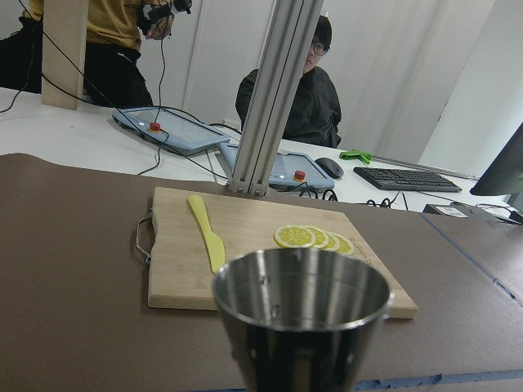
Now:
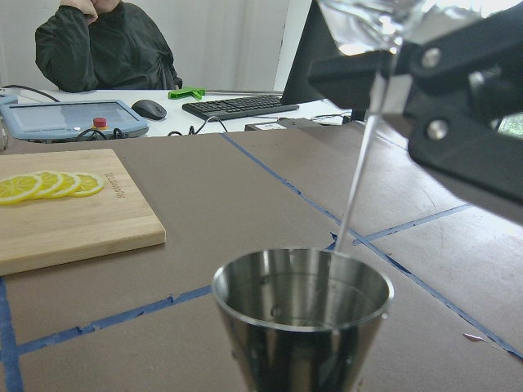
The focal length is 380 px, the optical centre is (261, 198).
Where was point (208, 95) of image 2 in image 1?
[373, 161]
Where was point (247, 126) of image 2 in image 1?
[428, 205]
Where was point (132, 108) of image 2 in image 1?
[317, 164]
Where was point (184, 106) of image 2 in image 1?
[355, 169]
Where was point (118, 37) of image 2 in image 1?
[306, 96]
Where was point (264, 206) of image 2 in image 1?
[485, 303]
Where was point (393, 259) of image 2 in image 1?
out of view
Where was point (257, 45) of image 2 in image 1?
[412, 116]
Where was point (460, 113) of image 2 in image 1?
out of view
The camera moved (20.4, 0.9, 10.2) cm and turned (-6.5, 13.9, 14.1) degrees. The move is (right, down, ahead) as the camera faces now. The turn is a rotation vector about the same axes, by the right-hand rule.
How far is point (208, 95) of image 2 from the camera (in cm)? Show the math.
Same point in image 1: (373, 161)
Lens distortion: small
Without the rotation = (373, 161) rotated by (6.5, -13.9, -14.1) degrees = (263, 104)
Parallax in x = 263 - 208 = 55 px
Pixels from centre = 263 - 261 = 2 px
Depth = (focal length * move right - pixels from centre * move ahead) / parallax = (380 * 20.4 - 2 * 10.2) / 55 = (7752 - 20.4) / 55 = 7731.6 / 55 = 140.6 cm
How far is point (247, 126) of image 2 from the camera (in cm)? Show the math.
Same point in image 1: (428, 205)
Lens distortion: small
Without the rotation = (428, 205) rotated by (6.5, -13.9, -14.1) degrees = (320, 135)
Parallax in x = 320 - 247 = 73 px
Pixels from centre = 320 - 261 = 59 px
Depth = (focal length * move right - pixels from centre * move ahead) / parallax = (380 * 20.4 - 59 * 10.2) / 73 = (7752 - 601.8) / 73 = 7150.2 / 73 = 97.9 cm
